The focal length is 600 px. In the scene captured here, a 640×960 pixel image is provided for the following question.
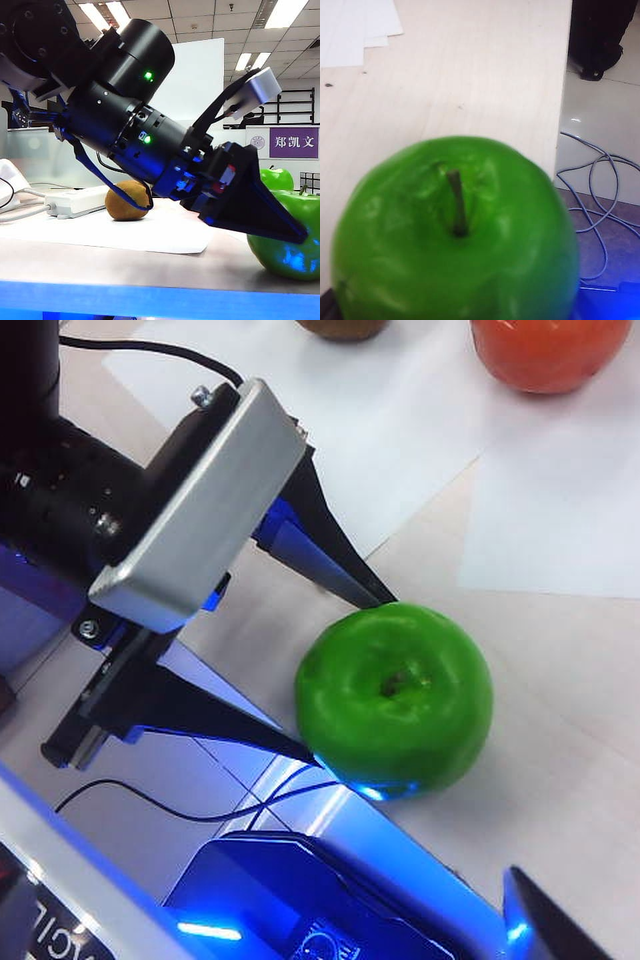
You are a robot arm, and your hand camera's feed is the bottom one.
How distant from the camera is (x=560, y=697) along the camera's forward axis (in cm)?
26.7

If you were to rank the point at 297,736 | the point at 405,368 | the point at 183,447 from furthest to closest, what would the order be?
1. the point at 405,368
2. the point at 297,736
3. the point at 183,447

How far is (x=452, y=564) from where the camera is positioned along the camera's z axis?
309 millimetres

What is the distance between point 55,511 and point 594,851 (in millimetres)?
242

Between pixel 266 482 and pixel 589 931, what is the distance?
20.5 cm

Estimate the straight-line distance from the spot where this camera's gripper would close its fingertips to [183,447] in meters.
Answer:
0.101

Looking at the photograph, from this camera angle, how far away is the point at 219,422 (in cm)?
15.0

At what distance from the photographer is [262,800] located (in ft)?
3.669

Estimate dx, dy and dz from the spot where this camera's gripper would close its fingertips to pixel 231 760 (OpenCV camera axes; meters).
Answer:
(-0.164, 0.198, 1.083)

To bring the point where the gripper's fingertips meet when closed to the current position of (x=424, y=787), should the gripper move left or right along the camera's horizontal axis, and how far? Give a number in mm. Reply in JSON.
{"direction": "right", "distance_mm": 47}

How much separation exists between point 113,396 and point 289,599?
239mm

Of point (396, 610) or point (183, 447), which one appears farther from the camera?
point (396, 610)

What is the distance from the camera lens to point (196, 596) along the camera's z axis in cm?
15.2

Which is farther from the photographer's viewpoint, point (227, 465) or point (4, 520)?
point (4, 520)

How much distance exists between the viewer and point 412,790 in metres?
0.226

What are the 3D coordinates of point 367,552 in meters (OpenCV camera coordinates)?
(0.026, -0.047, 0.328)

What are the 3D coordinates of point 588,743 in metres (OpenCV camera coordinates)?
(0.113, 0.044, 0.257)

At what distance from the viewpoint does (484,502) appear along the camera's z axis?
316mm

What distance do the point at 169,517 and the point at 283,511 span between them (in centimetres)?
9.9

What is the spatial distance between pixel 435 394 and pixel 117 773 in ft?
3.624

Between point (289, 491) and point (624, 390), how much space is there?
200 mm

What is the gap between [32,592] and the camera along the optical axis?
3.959 ft

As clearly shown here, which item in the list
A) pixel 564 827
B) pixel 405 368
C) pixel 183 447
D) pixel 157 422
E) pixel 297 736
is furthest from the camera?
pixel 157 422

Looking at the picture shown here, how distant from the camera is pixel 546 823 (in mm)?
251

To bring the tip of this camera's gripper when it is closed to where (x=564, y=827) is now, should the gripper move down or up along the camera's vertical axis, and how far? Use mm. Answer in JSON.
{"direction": "down", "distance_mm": 39}

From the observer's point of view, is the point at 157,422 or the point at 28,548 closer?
the point at 28,548

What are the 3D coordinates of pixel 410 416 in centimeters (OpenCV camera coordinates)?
(5.2, -13.0, 35.3)
